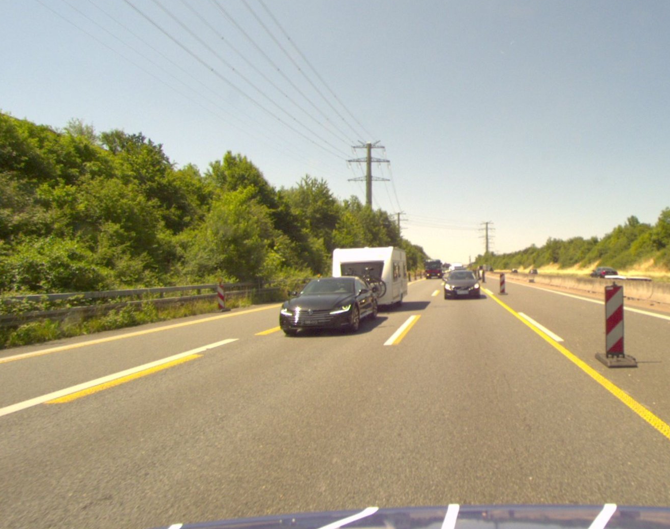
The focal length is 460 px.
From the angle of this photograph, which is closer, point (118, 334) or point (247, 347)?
point (247, 347)

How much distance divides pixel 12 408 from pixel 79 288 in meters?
10.6

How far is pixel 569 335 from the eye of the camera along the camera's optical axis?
9689 mm

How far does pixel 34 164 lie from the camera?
2285cm

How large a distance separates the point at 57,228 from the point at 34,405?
46.1 ft

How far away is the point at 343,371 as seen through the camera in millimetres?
7845

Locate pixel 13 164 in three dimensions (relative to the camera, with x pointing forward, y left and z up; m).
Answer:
(22.35, 11.99, 3.90)

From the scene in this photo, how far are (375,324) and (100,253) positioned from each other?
440 inches

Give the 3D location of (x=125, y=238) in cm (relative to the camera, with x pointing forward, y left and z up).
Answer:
(2284, 835, 105)

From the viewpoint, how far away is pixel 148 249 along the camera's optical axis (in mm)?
24364

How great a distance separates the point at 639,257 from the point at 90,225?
73712 mm

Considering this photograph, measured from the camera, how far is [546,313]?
1418 centimetres

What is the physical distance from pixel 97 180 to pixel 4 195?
508 centimetres

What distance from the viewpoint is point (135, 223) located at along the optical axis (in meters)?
24.6

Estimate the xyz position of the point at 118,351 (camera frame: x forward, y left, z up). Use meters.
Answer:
(12.22, 4.63, -2.02)

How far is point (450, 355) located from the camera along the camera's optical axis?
8424 millimetres

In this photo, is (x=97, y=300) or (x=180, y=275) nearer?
(x=97, y=300)

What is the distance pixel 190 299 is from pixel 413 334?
40.3 ft

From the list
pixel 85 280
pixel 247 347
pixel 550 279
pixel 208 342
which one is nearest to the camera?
pixel 247 347

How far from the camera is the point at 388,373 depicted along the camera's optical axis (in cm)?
740

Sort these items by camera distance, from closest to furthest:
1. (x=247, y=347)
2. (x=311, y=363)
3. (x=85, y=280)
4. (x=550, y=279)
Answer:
(x=311, y=363) < (x=247, y=347) < (x=85, y=280) < (x=550, y=279)

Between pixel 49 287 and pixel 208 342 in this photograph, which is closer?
pixel 208 342

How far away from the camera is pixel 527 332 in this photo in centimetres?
1050
